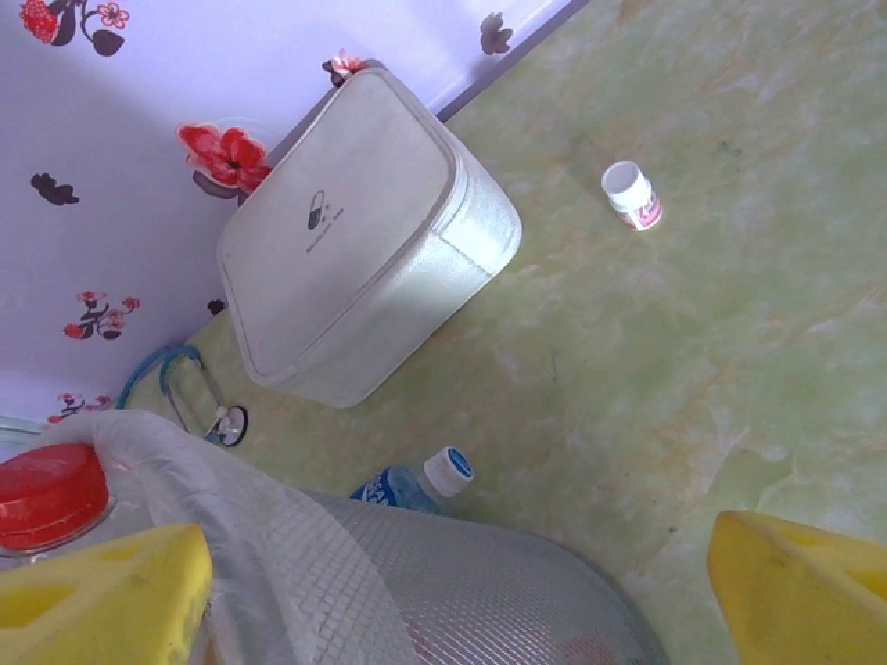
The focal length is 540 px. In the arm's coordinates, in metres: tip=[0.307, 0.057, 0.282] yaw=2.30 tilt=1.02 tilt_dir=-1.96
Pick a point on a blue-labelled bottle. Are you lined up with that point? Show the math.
Blue-labelled bottle: pixel (412, 485)
Where the gripper would land if it went straight down: (750, 567)
Gap right in the picture ≈ -0.197 m
Gap up in the picture ≈ 0.060 m
Picture right, in the arm's axes = (cos(yaw), sin(yaw)) = (cos(2.30), sin(2.30)) = (-0.666, 0.746)
Picture up, in the arm's axes = (-sin(yaw), cos(yaw)) = (-0.746, -0.666)
Move = gap right × picture right + gap up × picture up = -0.197 × (-0.666, 0.746) + 0.060 × (-0.746, -0.666) = (0.086, -0.187) m
Goal = tip + move = (0.307, 0.057) + (0.086, -0.187) = (0.393, -0.130) m
Distance to move = √(0.086² + (-0.187)²) = 0.206 m
Lined up (within 0.02 m)? 0.206 ≥ 0.02, so no
